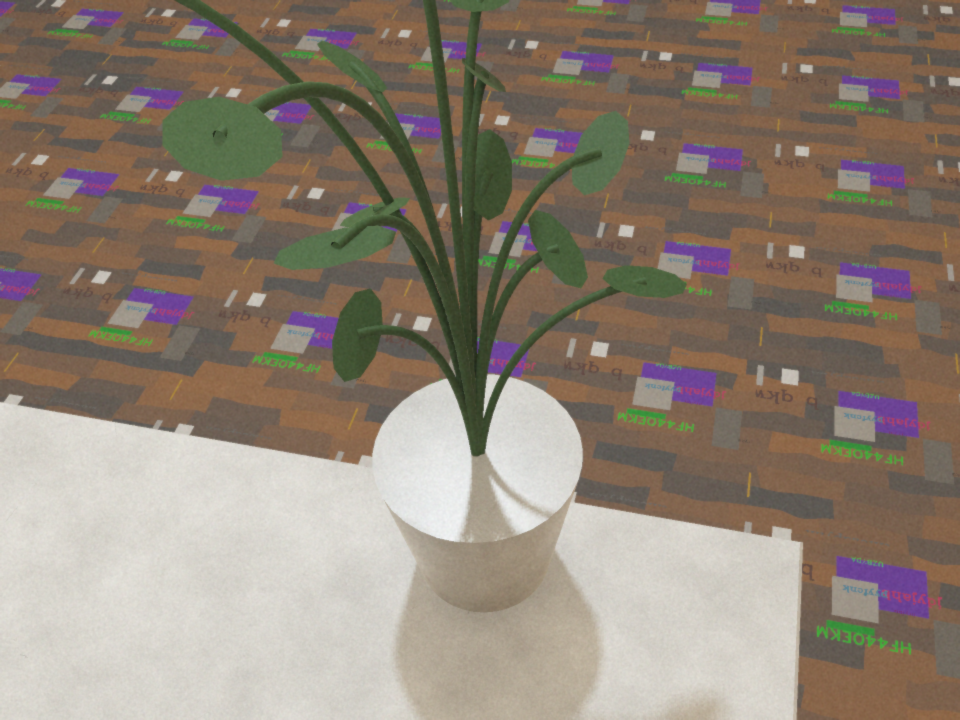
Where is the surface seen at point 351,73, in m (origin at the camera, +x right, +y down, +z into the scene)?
(-0.050, -0.112, 0.398)

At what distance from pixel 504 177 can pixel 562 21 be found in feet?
7.869

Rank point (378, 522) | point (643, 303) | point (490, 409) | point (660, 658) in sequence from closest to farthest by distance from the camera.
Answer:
point (490, 409)
point (660, 658)
point (378, 522)
point (643, 303)

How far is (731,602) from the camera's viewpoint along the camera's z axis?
540 millimetres

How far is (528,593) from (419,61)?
220.1cm

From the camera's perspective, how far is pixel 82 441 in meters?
0.635

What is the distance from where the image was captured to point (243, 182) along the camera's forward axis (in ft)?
7.370

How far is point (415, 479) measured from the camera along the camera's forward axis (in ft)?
1.605

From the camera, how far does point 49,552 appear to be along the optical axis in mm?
581

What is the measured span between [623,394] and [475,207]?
4.623ft

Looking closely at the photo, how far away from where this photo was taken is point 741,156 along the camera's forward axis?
2229 mm

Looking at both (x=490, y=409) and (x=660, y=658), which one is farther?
(x=660, y=658)

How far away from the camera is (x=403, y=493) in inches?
19.05

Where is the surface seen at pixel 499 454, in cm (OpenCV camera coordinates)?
(1.0, 4.6, 49.7)

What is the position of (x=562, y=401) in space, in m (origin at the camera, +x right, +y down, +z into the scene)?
(0.145, 0.073, 1.777)

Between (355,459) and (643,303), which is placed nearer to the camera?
(355,459)

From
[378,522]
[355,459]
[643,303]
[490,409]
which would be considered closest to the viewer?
[490,409]

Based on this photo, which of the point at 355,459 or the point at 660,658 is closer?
the point at 660,658

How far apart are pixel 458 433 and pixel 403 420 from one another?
3.0cm

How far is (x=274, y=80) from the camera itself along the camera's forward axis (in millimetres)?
2524

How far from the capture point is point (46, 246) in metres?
2.127

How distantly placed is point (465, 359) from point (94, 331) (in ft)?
5.513

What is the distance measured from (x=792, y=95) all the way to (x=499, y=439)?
6.941 ft
